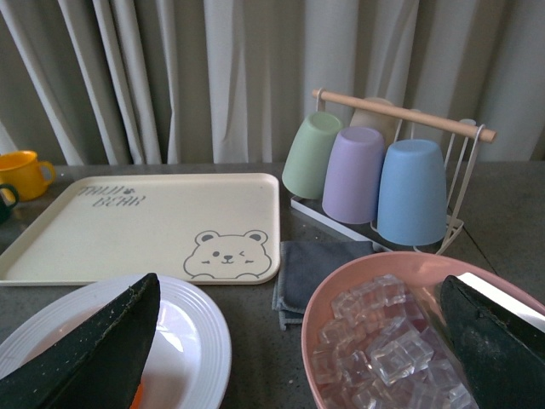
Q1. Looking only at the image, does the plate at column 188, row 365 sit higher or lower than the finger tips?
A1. lower

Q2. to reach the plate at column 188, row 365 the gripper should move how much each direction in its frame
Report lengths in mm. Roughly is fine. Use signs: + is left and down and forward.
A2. (87, 215, 122)

